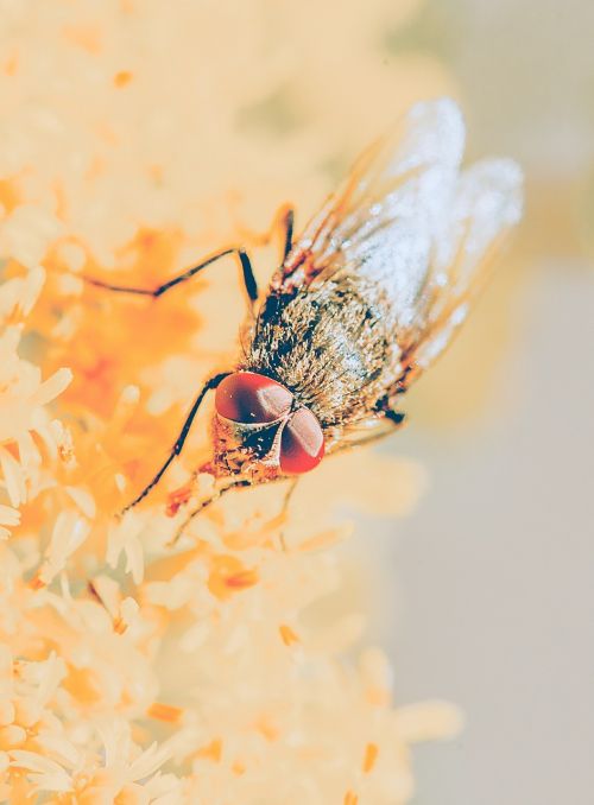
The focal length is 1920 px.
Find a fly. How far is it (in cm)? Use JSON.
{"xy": [355, 303], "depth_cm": 4.2}
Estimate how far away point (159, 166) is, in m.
0.044
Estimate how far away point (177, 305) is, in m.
0.044
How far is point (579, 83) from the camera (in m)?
0.057
